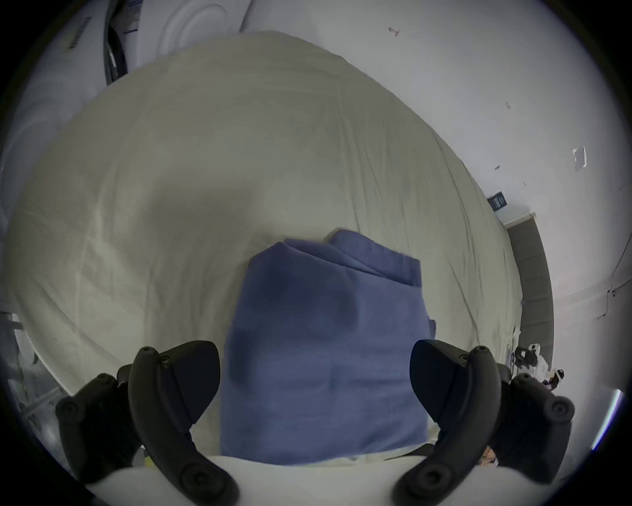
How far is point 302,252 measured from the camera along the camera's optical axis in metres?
0.168

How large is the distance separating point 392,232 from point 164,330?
0.911ft

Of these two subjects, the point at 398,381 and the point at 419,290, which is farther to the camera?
the point at 419,290

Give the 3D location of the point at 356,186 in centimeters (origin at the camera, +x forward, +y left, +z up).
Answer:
(23.3, -5.3, 8.8)

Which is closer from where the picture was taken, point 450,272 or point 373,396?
point 373,396

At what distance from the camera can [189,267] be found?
12.6cm

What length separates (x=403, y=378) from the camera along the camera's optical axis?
0.193 meters

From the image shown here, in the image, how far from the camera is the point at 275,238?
0.547 feet

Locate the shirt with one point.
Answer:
[325,356]

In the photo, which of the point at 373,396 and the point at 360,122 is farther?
the point at 360,122

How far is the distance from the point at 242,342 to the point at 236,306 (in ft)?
0.099

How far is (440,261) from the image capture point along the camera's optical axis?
0.971ft

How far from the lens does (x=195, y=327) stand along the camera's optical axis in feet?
0.394

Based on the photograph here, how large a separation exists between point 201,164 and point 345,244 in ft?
0.558

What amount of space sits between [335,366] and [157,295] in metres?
0.168

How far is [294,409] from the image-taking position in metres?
0.130

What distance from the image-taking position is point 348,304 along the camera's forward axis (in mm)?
173

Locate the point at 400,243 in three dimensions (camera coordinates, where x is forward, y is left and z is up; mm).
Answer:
(247, -118, 14)
